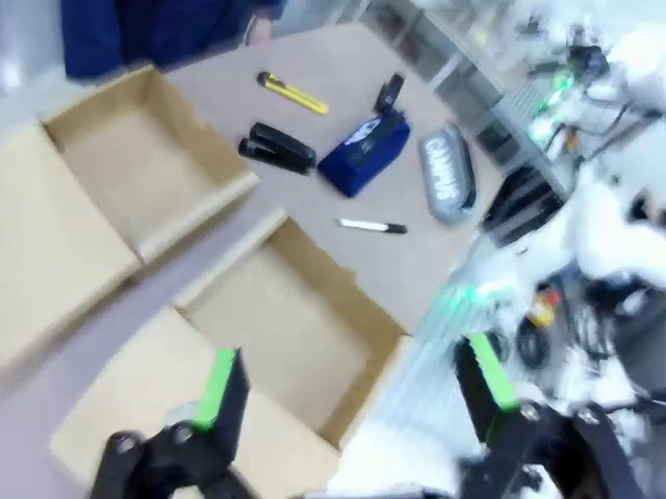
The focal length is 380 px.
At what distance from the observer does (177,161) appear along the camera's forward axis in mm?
493

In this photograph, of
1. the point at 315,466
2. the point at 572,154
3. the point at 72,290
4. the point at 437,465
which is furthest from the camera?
the point at 572,154

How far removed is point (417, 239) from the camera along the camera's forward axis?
68.6cm

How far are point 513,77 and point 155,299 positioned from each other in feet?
6.585

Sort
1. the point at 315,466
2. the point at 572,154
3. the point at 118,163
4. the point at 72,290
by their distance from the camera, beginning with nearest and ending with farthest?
the point at 72,290 < the point at 315,466 < the point at 118,163 < the point at 572,154

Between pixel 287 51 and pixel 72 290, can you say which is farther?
pixel 287 51

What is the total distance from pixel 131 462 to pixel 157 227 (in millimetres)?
422

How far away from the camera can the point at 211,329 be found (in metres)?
0.435

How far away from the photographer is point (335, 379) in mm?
496

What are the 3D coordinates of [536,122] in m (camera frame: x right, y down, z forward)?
(1.086, -0.710, 1.730)

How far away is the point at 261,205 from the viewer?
54.0 cm

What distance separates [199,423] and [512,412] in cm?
8.5

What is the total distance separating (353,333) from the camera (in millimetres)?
539

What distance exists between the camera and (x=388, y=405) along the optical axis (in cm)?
67.4

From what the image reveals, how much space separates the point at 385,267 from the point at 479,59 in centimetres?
147.7

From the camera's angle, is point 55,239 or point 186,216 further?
point 186,216

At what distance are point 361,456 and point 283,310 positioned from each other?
1.077 ft

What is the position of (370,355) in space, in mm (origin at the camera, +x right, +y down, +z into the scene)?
(55, 146, 534)

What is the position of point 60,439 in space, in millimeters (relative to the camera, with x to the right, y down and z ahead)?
(-247, 167, 248)

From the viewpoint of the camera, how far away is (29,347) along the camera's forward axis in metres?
0.244

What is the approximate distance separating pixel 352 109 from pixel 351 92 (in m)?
0.057

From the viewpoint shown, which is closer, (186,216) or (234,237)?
(186,216)

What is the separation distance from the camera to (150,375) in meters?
0.306
